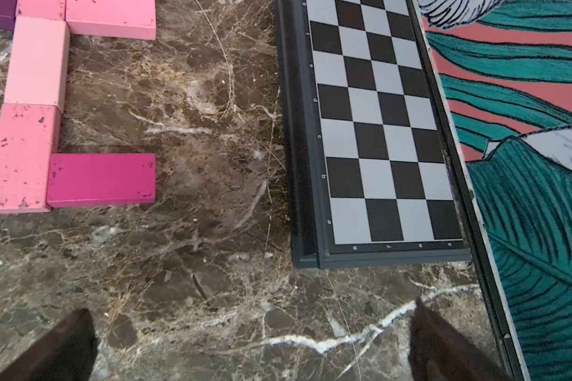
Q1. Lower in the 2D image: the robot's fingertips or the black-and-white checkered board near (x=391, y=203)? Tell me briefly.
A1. The robot's fingertips are lower in the 2D image.

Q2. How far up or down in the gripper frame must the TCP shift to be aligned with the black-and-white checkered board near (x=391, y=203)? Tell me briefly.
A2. You'd move 5.0 cm down.

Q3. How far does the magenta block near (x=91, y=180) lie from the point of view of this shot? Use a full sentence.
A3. Seen from the camera, the magenta block near (x=91, y=180) lies at a depth of 19.1 cm.

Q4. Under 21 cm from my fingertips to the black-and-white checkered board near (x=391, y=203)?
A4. Yes

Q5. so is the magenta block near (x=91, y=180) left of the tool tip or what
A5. Yes

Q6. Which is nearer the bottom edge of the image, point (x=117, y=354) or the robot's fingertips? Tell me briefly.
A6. Point (x=117, y=354) is nearer the bottom of the image than the robot's fingertips.

